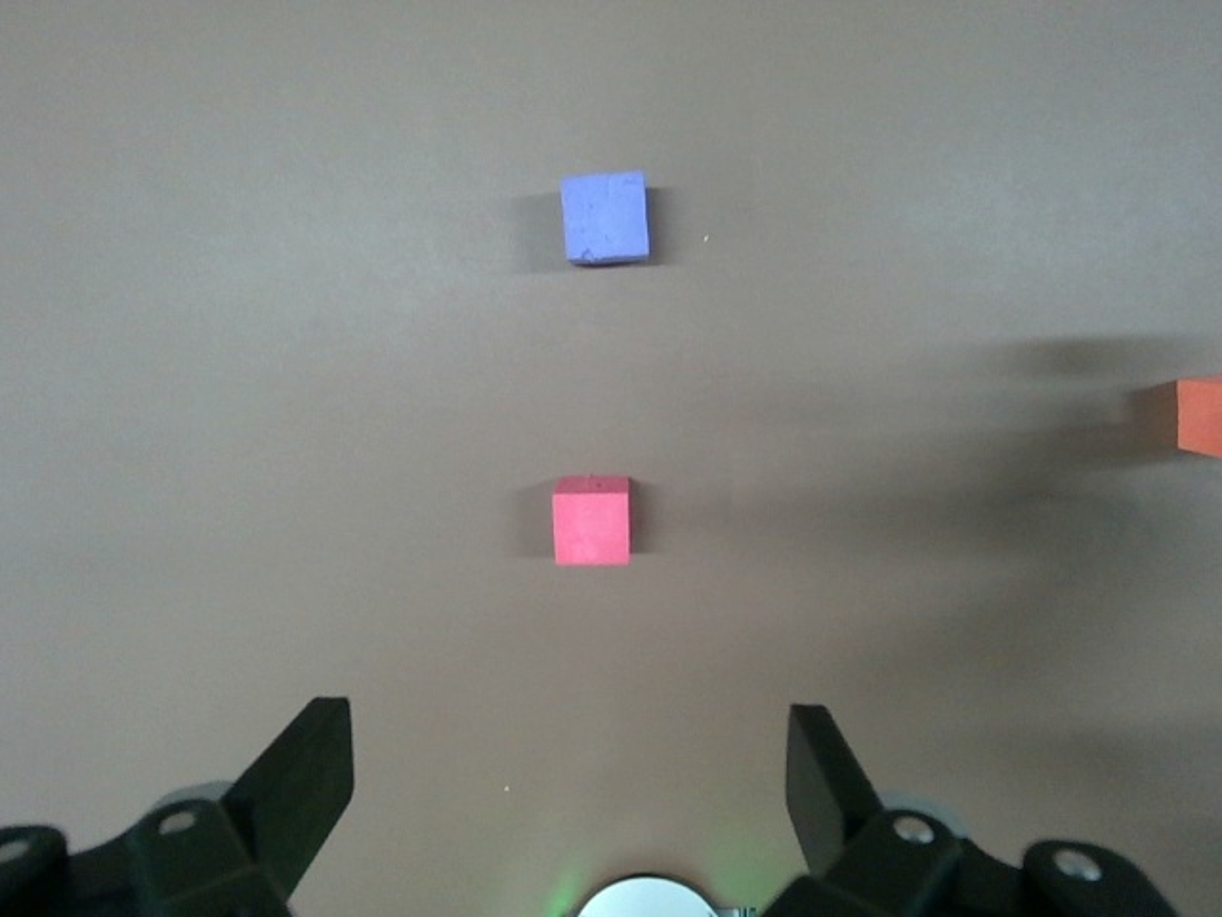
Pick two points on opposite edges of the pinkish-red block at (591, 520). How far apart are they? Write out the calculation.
Physical size: about 5.9 cm
Endpoints: (554, 520), (629, 520)
Size in pixels = 629 - 554 = 75 px
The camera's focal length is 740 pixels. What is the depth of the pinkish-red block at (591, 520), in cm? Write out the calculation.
Distance from the camera = focal length * physical size / size in pixels = 740 * 5.9 / 75 = 58.2 cm
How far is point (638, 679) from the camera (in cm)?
67.9
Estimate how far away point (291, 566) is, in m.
0.663
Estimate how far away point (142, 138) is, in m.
0.591
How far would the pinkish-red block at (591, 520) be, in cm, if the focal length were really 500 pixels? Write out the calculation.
Distance from the camera = focal length * physical size / size in pixels = 500 * 5.9 / 75 = 39.3 cm
